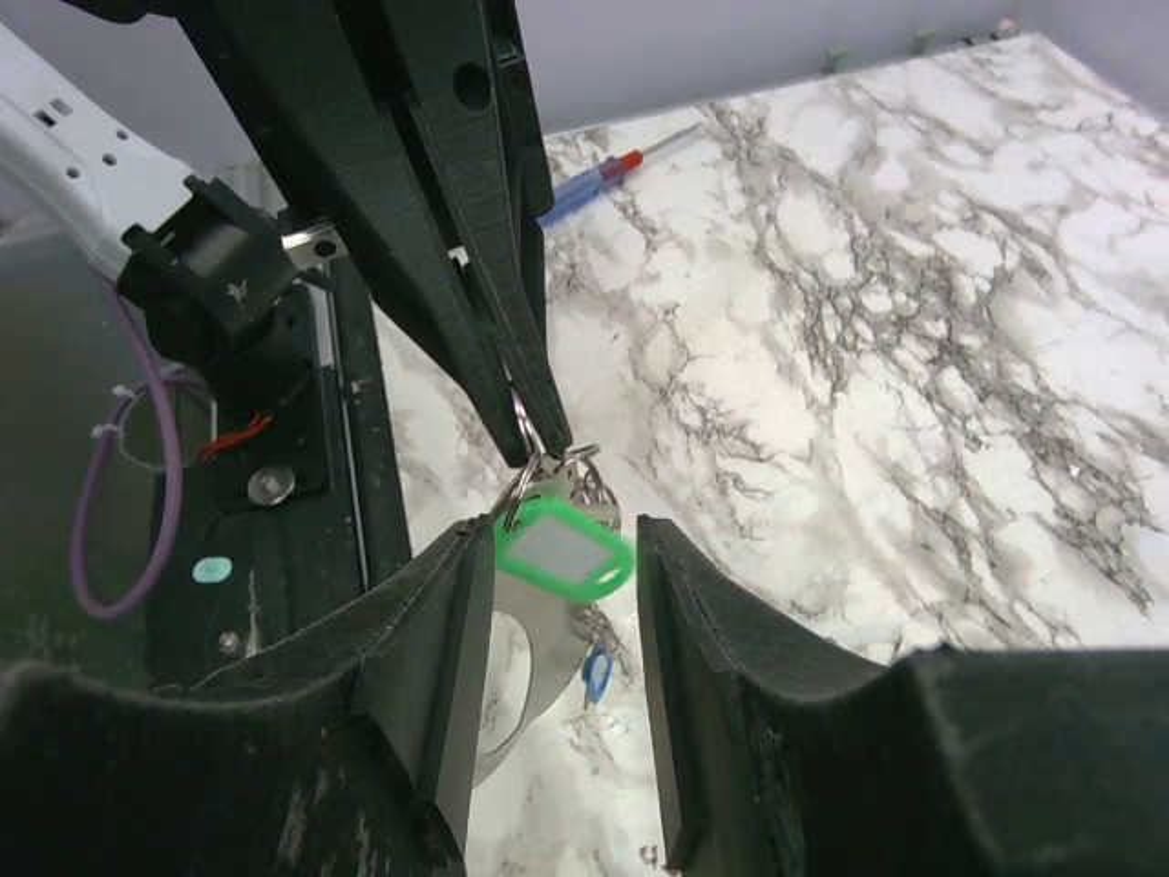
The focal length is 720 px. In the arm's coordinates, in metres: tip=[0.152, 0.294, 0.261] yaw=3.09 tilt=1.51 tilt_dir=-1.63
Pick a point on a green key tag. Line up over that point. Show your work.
Green key tag: at (554, 547)
Spot straight below the gripper: (600, 787)
Offset right in the picture ≈ -0.004 m
Offset up in the picture ≈ 0.010 m
Picture right, in the arm's axes = (cos(yaw), sin(yaw)) = (cos(3.09), sin(3.09)) = (-0.999, 0.052)
Picture up, in the arm's axes = (-sin(yaw), cos(yaw)) = (-0.052, -0.999)
Move = offset right * picture right + offset up * picture up = -0.004 * (-0.999, 0.052) + 0.010 * (-0.052, -0.999) = (0.003, -0.010) m
Target = tip + move = (0.152, 0.294) + (0.003, -0.010) = (0.155, 0.284) m
Distance to move = sqrt(0.003^2 + (-0.010)^2) = 0.010 m
Lined up before moving (within 0.02 m)? 0.010 < 0.02, so yes
